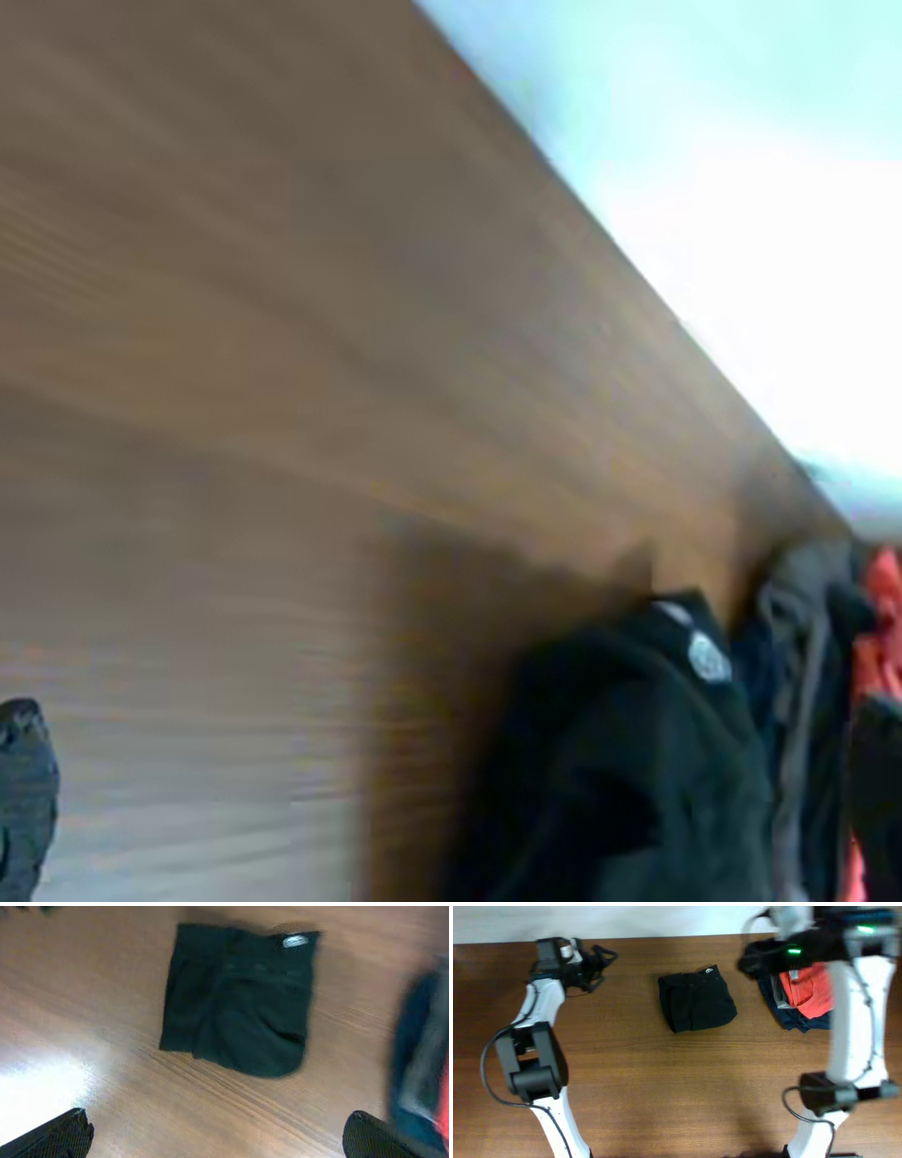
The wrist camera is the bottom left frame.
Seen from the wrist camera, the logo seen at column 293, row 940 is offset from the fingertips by 4.1 in right.
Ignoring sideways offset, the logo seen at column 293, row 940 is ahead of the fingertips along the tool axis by 12.9 in.
